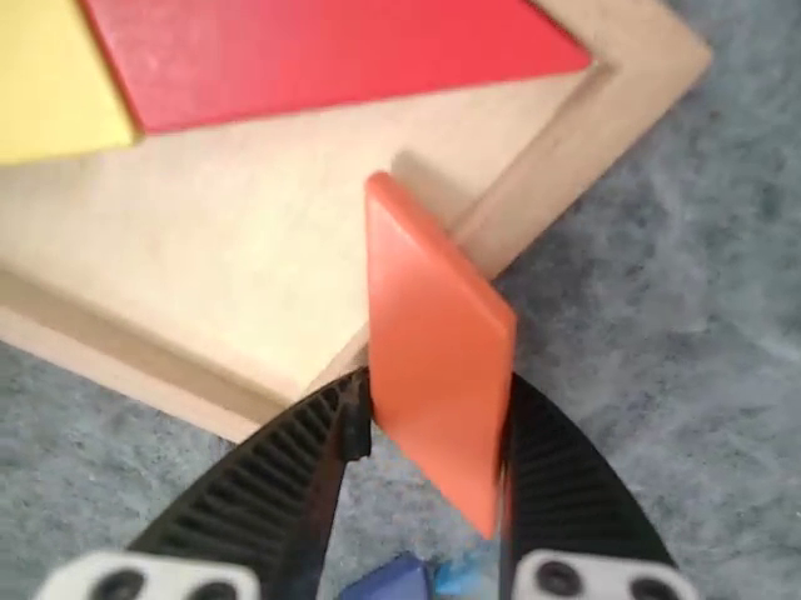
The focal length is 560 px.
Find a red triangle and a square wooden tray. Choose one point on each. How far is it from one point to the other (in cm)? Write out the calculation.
Red triangle: pixel (193, 61), depth ≈ 8.3 cm
Square wooden tray: pixel (182, 269), depth ≈ 11.4 cm
Gap in the image plane ≈ 3.2 cm
Depth gap = 11.4 - 8.3 = 3.1 cm
Straight-line distance = √(gap in the image plane² + depth gap²) = √(3.2² + 3.1²) = 4.5 cm
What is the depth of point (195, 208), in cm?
10.6
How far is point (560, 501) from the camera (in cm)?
8.8
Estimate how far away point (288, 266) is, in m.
0.113
